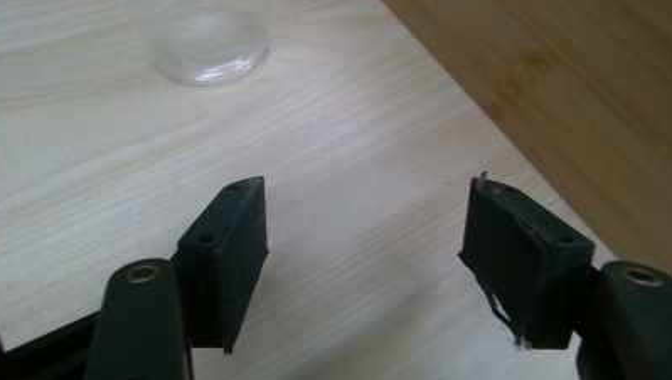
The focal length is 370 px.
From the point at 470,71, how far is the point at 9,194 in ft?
0.552

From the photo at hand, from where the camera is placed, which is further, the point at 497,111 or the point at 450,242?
the point at 497,111

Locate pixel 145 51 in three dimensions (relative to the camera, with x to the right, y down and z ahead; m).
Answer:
(-0.076, -0.056, 0.145)

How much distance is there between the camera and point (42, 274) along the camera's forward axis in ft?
0.343

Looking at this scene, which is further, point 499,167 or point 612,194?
point 499,167

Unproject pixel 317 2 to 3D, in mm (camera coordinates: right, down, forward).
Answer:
(-9, -88, 170)

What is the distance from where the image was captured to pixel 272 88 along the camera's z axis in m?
0.144

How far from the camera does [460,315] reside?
0.371 ft

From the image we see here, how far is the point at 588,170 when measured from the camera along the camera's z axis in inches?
4.85

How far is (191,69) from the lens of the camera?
0.465 ft

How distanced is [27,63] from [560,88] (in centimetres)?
19.1

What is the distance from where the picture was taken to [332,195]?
12.6 centimetres

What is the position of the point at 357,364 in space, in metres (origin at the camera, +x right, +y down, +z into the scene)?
(0.006, 0.049, 0.104)

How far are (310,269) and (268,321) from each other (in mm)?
19

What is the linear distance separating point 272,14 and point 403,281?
12.8 centimetres

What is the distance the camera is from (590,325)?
0.206ft

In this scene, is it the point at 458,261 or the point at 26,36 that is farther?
the point at 26,36

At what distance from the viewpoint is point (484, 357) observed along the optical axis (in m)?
0.108

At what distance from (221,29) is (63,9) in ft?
0.214

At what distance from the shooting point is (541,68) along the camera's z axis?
0.397ft

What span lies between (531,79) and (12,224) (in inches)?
6.83
